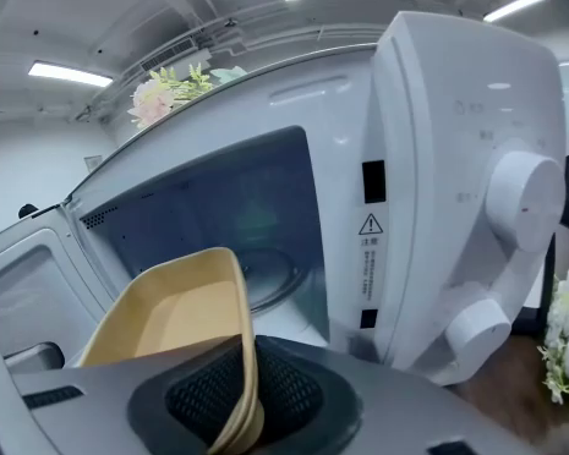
### Range to the tan rectangular container at pixel (164, 318) in cm? Round it. Spell it out.
Fourteen centimetres.

### how far is point (400, 196) from the tan rectangular container at pixel (164, 318) in real life
Give it in cm. Round it. Spell it out.
Twenty centimetres.

### Tell me if point (178, 247) is farther away than point (339, 185). Write 1 for yes and 0 for no.
1

### How far apart are point (335, 93) and point (288, 398) in real space, point to point in cm? Round it. Spell it out.
Fifteen centimetres.

### is the camera less than 3 centimetres away from point (288, 398)
Write 1 for yes and 0 for no.
0

### How far do you reckon point (339, 185) is from point (130, 180) in cm? Round it. Spell it out.
Sixteen centimetres.

